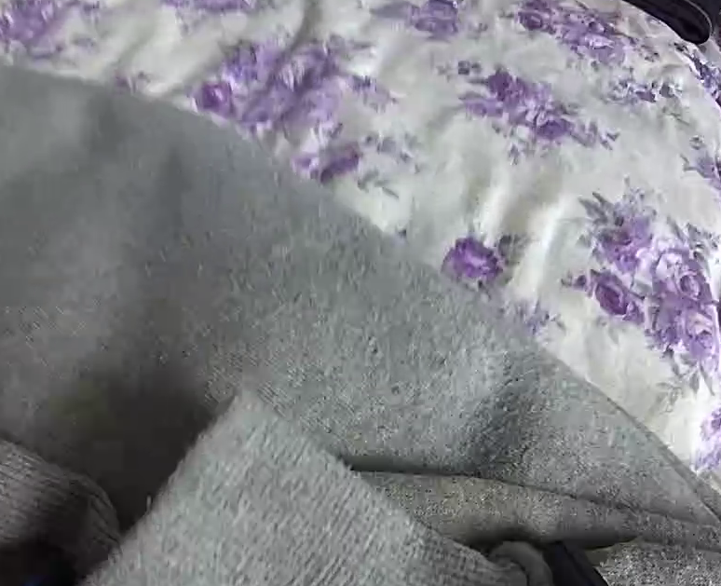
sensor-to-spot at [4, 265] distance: 12.7 centimeters
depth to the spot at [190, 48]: 22.7 centimeters
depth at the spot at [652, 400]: 15.2 centimeters
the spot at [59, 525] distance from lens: 8.9 centimeters
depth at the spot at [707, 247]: 19.1 centimeters
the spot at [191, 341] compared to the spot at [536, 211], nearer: the spot at [191, 341]
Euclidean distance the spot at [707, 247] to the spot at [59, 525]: 22.3 centimeters
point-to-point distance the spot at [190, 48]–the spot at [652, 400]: 22.1 centimeters
